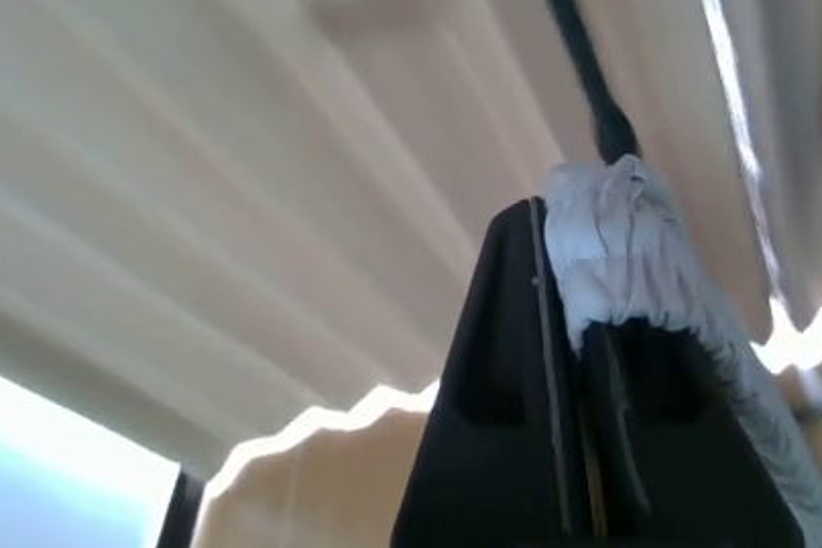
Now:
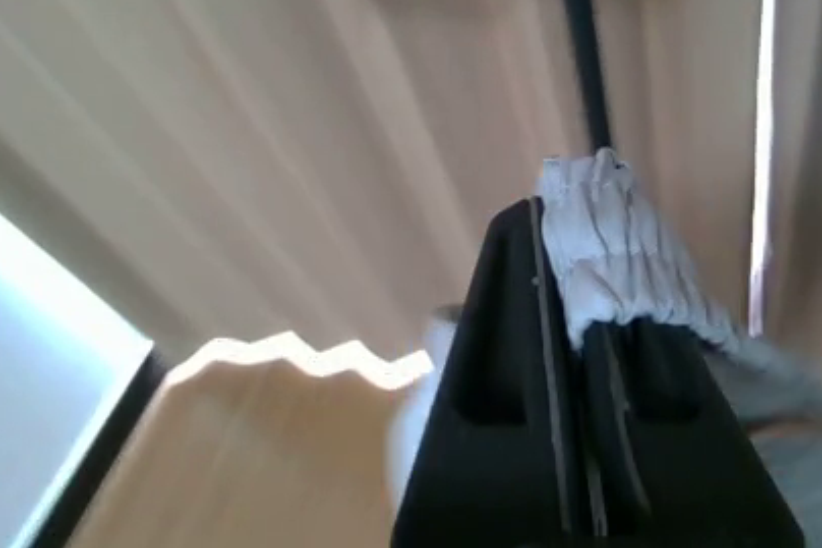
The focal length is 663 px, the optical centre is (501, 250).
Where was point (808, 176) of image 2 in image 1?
[775, 82]
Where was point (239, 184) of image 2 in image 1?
[229, 266]
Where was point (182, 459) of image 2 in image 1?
out of view
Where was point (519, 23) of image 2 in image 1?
[466, 15]
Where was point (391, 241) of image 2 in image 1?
[394, 278]
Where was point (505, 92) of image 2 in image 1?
[469, 89]
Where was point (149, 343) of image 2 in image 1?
[176, 466]
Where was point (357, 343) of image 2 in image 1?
[382, 387]
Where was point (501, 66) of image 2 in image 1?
[459, 63]
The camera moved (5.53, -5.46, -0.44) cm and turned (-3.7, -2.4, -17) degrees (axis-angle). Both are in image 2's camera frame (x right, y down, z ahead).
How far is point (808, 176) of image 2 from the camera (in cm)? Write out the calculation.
Same point in image 1: (775, 82)
Lens distortion: small
Without the rotation = (775, 82) rotated by (3.7, 2.4, 17) degrees = (857, 128)
Disparity in x = 857 − 808 = 49 px
Pixels from centre = 857 − 501 = 356 px
Depth = (focal length × move right − pixels from centre × move ahead) / disparity = (663 × 5.53 − 356 × (-0.44)) / 49 = (3666.39 − (-156.64)) / 49 = 3823.03 / 49 = 78.0 cm
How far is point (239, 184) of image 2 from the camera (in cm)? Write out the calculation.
Same point in image 1: (229, 266)
Lens distortion: small
Without the rotation = (229, 266) rotated by (3.7, 2.4, 17) degrees = (273, 149)
Disparity in y = 149 − 184 = -35 px
Pixels from centre = 149 − 250 = -101 px
Depth = (focal length × move down − pixels from centre × move ahead) / disparity = (663 × (-5.46) − (-101) × (-0.44)) / (-35) = (-3619.98 − 44.44) / (-35) = -3664.42 / (-35) = 104.7 cm
